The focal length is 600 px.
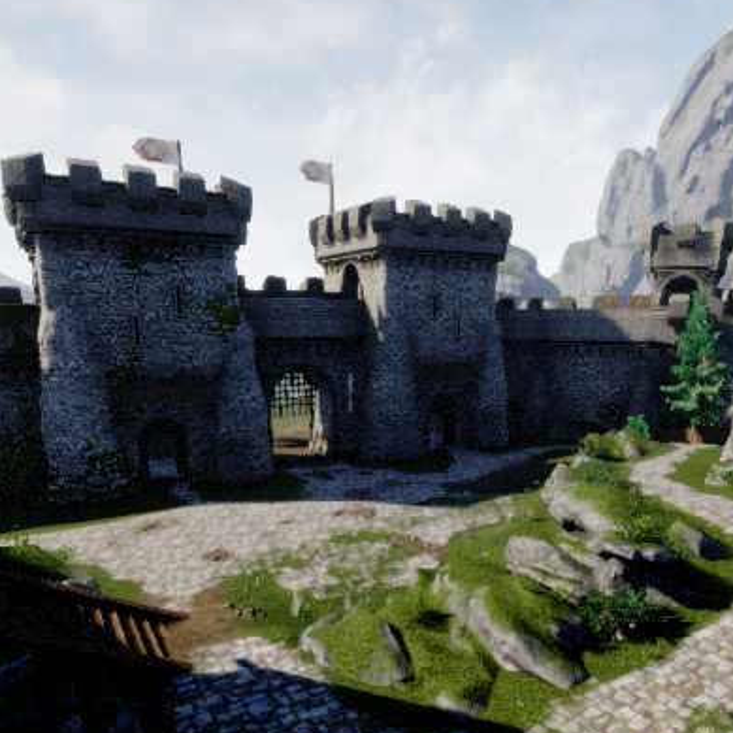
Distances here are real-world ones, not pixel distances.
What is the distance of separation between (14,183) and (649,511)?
31.6 metres

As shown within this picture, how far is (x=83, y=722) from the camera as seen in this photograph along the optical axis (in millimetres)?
8691

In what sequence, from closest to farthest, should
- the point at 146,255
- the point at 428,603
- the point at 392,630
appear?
the point at 392,630 → the point at 428,603 → the point at 146,255

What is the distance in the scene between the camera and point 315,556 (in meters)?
23.6

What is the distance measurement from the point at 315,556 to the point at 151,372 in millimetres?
16898

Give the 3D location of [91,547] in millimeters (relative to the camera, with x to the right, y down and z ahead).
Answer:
(-11395, 7678, 25409)

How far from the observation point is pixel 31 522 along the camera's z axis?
2926cm

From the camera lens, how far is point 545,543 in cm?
1538

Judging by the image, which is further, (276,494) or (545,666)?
(276,494)

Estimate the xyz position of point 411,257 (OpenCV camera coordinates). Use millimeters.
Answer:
(3275, -7160, 42549)

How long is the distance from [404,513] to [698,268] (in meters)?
34.5

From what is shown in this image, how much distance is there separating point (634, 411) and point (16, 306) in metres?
41.8

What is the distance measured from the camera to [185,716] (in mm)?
10915

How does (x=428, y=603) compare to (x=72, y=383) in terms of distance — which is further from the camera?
(x=72, y=383)

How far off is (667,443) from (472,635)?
3023 centimetres

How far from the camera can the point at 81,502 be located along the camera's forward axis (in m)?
32.8

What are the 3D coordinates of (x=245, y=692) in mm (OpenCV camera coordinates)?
(-2429, 6603, 11597)

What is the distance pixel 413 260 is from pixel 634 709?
35571 millimetres

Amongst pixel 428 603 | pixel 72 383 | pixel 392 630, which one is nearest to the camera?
pixel 392 630

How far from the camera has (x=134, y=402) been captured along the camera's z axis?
34.0 metres

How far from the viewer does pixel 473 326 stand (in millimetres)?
45931

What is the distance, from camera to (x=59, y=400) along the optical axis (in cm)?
3268

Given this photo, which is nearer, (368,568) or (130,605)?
(130,605)
